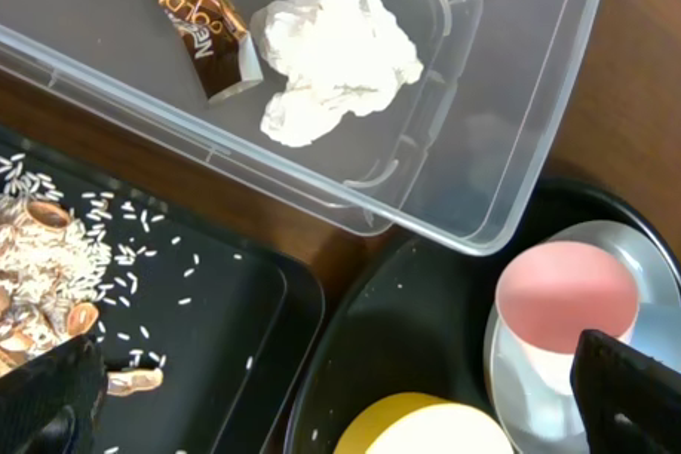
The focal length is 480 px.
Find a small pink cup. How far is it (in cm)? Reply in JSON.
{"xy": [567, 290], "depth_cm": 30.3}
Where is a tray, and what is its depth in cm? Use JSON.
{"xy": [233, 337], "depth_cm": 27.7}
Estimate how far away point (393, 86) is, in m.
0.278
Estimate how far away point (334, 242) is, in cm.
30.0
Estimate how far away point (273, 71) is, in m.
0.276
